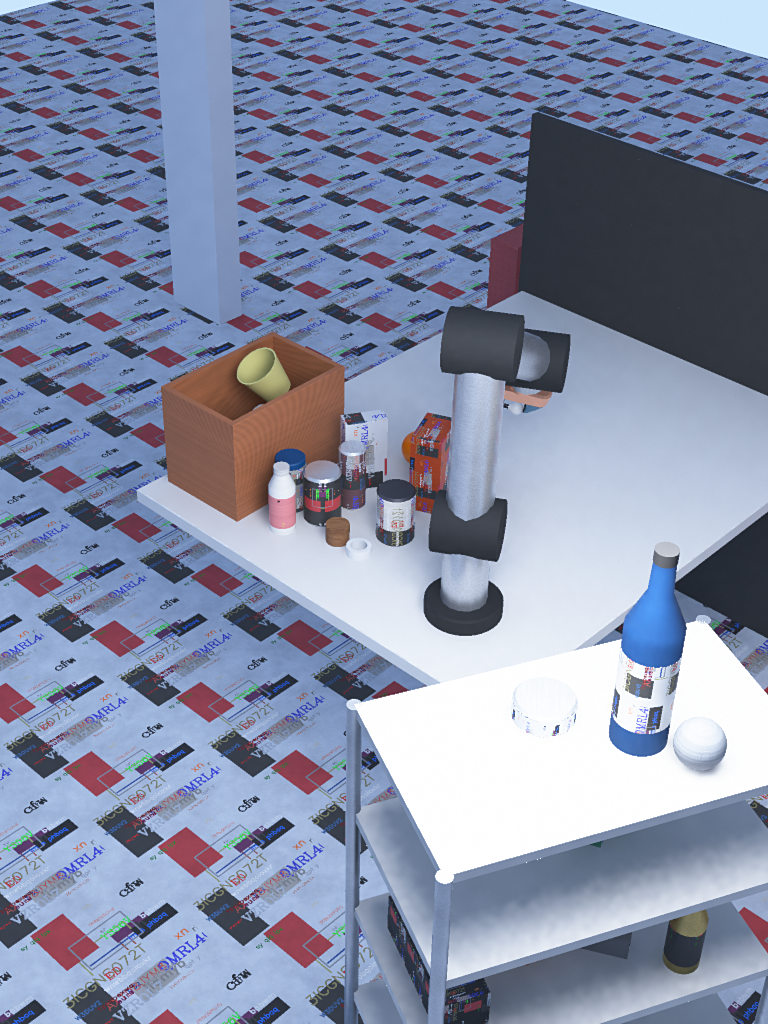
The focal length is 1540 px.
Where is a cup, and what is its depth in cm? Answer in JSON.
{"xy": [263, 374], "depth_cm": 306.7}
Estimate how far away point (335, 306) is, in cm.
500.4
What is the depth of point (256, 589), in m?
3.80
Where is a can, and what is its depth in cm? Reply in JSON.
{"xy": [322, 492], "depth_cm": 290.6}
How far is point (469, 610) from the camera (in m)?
2.70
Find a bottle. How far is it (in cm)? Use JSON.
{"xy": [282, 500], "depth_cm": 288.7}
